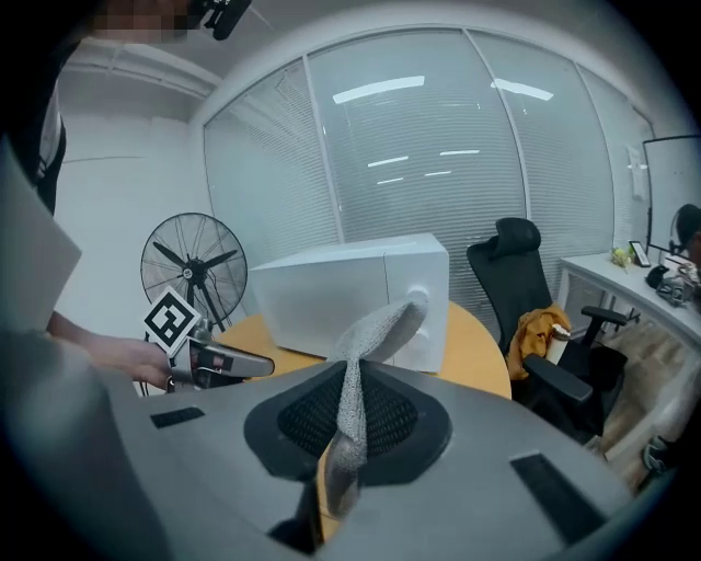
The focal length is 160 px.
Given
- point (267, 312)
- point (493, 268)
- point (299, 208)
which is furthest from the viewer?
point (299, 208)

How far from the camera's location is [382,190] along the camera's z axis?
0.801 m

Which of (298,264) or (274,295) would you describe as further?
(274,295)

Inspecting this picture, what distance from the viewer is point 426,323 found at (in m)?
0.254

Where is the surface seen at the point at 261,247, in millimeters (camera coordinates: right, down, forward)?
(-655, -240, 1103)

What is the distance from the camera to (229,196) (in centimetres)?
102.9

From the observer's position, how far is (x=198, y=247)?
0.845m

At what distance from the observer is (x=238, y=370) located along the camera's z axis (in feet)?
0.601

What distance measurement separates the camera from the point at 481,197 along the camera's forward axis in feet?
2.224

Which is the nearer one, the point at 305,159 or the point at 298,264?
the point at 298,264

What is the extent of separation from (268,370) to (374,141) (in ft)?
3.385

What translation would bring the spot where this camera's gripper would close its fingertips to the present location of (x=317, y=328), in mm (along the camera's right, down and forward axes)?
(-70, 55, 253)

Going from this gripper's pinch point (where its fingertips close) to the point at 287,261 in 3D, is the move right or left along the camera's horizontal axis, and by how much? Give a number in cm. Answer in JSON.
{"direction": "left", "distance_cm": 15.0}

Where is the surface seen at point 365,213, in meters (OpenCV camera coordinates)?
(0.075, -0.366, 0.865)

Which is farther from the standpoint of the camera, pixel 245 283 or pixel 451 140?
pixel 245 283

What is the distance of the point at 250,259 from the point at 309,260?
1097mm

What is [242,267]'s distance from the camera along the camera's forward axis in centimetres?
100.9

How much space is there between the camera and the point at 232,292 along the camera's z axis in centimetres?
102.2

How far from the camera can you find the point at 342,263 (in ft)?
0.917

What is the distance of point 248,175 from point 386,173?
94.0 cm

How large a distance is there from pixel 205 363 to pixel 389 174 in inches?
38.27

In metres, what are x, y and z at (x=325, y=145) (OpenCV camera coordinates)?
(-0.145, -0.762, 0.778)

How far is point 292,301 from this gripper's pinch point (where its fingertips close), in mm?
282

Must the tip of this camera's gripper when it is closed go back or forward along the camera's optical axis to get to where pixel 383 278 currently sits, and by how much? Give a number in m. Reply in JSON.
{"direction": "forward", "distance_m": 0.154}

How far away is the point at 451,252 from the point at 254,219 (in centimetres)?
128.5

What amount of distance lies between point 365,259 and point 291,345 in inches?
13.05

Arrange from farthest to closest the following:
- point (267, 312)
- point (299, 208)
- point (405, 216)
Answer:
point (299, 208) > point (405, 216) > point (267, 312)
